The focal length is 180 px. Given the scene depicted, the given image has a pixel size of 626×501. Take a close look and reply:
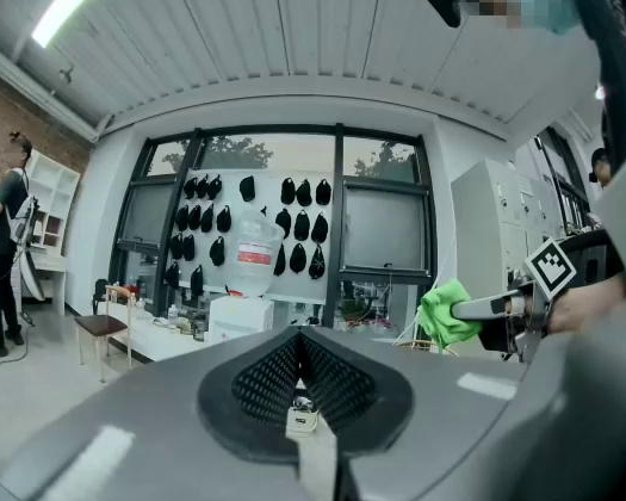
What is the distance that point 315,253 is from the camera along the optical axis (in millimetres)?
1537

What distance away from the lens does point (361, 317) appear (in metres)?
1.518

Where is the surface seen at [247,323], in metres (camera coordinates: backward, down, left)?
(-0.835, 0.371, 0.322)

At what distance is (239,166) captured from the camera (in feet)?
5.613

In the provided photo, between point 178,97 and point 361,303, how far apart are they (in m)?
3.049

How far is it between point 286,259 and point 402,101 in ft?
6.287

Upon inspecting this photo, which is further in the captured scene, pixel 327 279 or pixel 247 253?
pixel 327 279

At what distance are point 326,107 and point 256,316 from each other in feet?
6.196

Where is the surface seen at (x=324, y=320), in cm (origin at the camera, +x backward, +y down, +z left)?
(-139.4, 55.6, -9.9)

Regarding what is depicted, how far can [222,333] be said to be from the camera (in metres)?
0.821

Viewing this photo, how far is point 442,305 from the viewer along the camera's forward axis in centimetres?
23.9

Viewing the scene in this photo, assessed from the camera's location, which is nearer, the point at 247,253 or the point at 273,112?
the point at 247,253

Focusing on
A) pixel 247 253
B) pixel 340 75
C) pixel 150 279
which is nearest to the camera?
pixel 247 253

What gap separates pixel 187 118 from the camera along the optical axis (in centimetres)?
153.4

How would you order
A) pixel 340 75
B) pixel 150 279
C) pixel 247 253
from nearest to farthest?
1. pixel 247 253
2. pixel 340 75
3. pixel 150 279

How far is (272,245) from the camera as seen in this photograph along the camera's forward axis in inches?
39.80

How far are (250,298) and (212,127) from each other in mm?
2137

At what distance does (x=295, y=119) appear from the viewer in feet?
5.441

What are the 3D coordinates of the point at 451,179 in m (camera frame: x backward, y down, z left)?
(-1.283, -0.586, -1.199)

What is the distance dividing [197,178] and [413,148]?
2444 mm

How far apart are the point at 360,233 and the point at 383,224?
0.731 feet

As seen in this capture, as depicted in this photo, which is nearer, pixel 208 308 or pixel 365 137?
pixel 208 308

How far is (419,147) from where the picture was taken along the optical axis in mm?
1678
